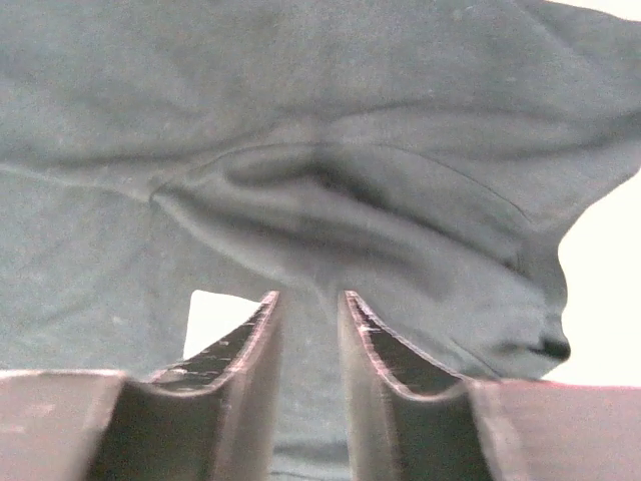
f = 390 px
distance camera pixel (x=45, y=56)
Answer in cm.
It's 18.3 centimetres away.
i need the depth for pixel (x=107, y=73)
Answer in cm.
Roughly 18.5 centimetres from the viewpoint.
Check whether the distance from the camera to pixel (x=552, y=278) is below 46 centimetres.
yes
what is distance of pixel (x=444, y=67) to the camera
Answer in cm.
Roughly 18.1 centimetres.
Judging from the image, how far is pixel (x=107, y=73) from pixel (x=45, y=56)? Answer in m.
I get 0.029 metres.
